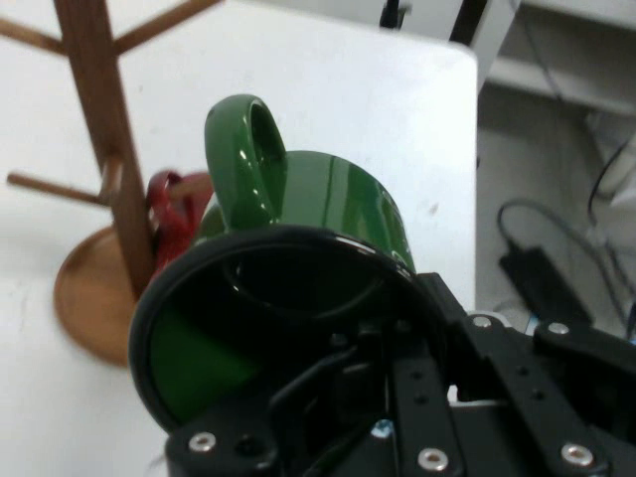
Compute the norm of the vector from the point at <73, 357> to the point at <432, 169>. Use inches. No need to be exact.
The distance from the point at <73, 357> to the point at <432, 169> is 16 inches.
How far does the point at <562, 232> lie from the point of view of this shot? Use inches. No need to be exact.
Looking through the camera, the point at <562, 232> is about 52 inches away.
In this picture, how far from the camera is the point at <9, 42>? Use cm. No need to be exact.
Seen from the camera, the point at <9, 42> lies at a depth of 67 centimetres.
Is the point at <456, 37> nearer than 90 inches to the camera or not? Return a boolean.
True
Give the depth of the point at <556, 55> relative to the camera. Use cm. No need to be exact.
From the lens, the point at <556, 55> is about 130 centimetres away.
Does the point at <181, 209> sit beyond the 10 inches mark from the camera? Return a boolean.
True
